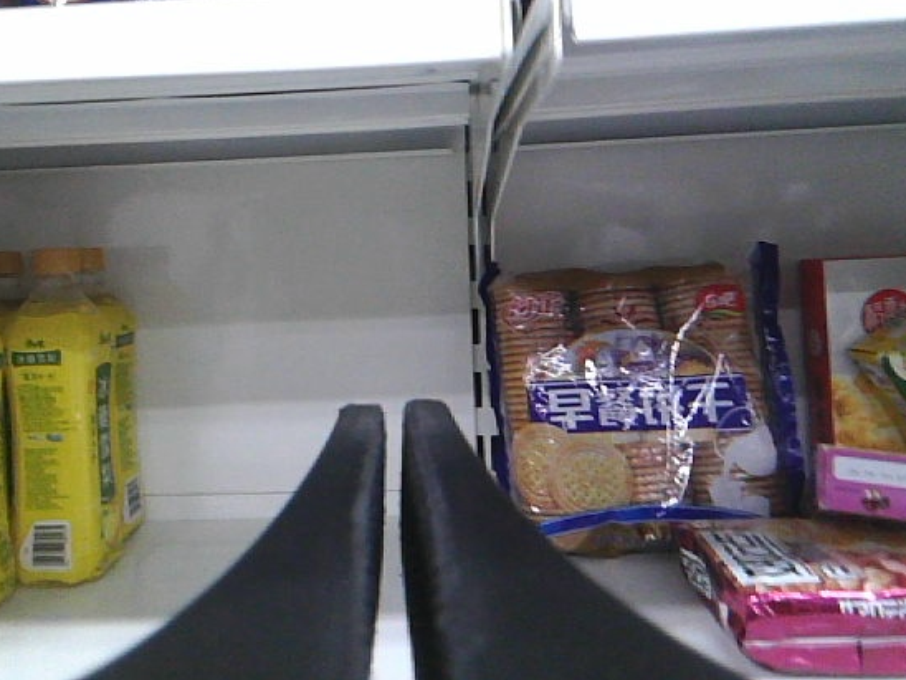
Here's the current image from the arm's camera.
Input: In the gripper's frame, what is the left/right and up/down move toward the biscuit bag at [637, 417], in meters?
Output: Right 0.165 m, down 0.216 m.
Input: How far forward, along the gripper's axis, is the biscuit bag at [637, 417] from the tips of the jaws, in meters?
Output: 0.354 m.
